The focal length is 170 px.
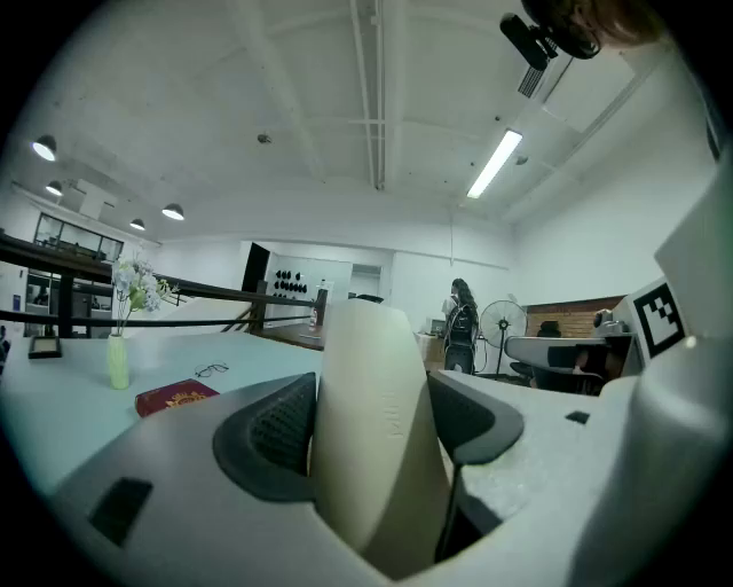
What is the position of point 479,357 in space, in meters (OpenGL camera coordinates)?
(1.648, -0.992, -2.230)

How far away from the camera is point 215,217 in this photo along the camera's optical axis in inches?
127.12

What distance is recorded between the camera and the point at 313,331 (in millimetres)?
1608

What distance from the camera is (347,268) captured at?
4.91 metres

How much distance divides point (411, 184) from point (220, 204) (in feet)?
14.79

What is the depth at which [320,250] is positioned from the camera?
4.84 meters

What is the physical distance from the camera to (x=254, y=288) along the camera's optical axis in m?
4.20

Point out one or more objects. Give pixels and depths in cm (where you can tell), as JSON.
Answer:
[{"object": "fan", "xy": [495, 326], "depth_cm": 245.0}, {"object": "book", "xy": [174, 397]}, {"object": "person", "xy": [463, 294], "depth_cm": 176.4}]

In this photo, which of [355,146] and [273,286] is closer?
[355,146]

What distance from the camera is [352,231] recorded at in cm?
304.4

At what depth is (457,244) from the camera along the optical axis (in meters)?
2.91

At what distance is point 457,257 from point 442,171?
1.51 meters

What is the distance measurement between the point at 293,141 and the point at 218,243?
3191mm

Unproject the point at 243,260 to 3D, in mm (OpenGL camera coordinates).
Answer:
(-3054, 730, -3644)

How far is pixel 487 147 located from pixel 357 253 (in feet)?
12.54

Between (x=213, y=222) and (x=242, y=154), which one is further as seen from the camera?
(x=213, y=222)

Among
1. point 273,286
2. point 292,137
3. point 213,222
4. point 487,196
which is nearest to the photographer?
point 292,137

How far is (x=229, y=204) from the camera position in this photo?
3.23 m
